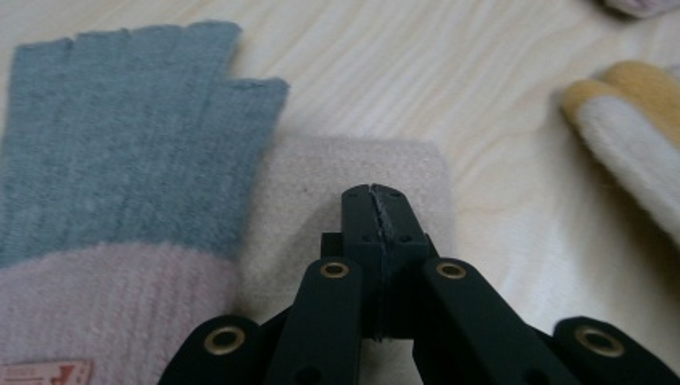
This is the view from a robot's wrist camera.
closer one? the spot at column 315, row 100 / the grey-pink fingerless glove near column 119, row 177 grey-pink fingerless glove near column 119, row 177
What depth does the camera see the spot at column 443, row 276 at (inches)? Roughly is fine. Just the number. 3
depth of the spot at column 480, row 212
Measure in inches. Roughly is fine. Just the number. 5
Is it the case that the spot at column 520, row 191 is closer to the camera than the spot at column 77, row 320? Nope
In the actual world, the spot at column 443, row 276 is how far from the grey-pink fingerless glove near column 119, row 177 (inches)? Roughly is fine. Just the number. 4
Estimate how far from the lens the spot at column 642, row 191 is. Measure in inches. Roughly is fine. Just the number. 4
